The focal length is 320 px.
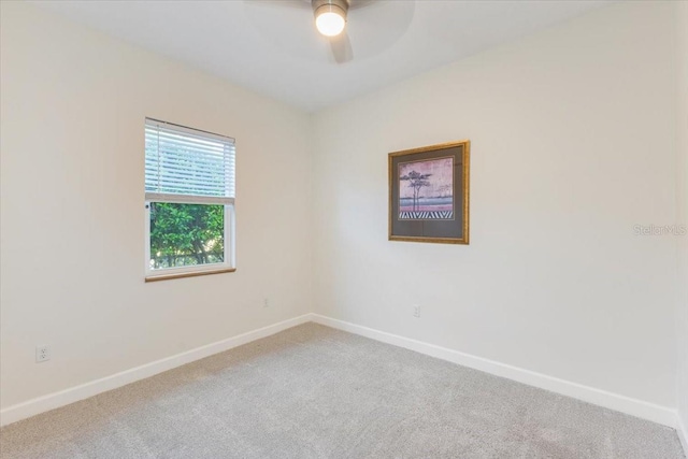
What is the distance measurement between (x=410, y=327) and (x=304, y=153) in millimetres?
2355

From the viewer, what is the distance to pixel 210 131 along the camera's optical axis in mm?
2951

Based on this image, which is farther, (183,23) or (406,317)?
(406,317)

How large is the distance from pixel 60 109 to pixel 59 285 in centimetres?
119

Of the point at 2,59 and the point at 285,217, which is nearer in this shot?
the point at 2,59

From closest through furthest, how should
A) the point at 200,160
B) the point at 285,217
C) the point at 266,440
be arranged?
the point at 266,440 < the point at 200,160 < the point at 285,217

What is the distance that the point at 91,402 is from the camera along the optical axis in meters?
2.18

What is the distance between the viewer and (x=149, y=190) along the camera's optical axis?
2602 mm

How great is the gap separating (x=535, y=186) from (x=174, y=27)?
2.86 meters

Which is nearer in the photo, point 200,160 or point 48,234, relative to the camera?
point 48,234

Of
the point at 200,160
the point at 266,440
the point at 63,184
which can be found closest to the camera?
the point at 266,440

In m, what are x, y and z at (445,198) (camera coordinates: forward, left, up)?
(2.82, -0.90, 0.28)

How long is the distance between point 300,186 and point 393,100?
4.80ft

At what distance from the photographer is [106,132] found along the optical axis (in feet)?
7.68

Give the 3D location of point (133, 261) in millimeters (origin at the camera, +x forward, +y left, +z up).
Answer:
(2496, 1650, -253)

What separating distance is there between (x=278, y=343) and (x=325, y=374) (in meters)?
0.85

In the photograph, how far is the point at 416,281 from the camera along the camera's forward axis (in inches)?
120

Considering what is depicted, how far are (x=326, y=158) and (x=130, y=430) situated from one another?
3.00 m

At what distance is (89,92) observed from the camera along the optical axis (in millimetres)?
2262

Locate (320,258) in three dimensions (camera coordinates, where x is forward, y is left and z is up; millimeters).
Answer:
(3918, 285, -358)

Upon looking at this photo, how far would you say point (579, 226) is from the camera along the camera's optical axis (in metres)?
2.20

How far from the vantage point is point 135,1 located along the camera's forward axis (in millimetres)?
1992

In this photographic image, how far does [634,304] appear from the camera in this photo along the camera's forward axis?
6.64ft
